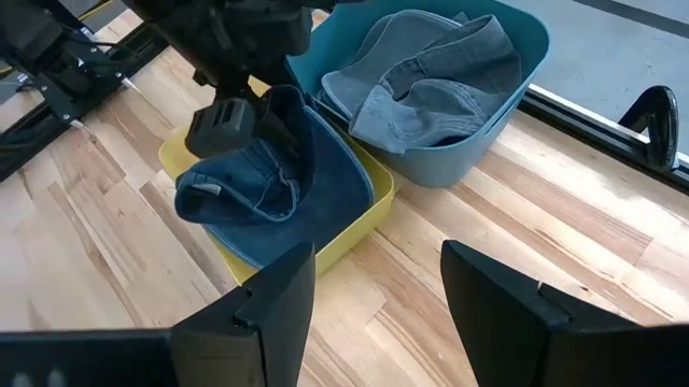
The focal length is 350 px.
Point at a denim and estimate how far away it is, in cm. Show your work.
Pixel: (273, 195)
Edges: (221, 242), (336, 132)
Size in the image = sqrt((336 - 221)^2 + (242 - 132)^2) = 159 px
Actual size: about 16.5 cm
Distance from the camera = focal length * actual size / size in the image = 350 * 16.5 / 159 = 36.3 cm
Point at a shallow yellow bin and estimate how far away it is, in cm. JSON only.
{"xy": [178, 160], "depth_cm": 45.6}
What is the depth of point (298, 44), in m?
0.271
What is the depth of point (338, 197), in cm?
38.4
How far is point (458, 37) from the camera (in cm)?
36.8
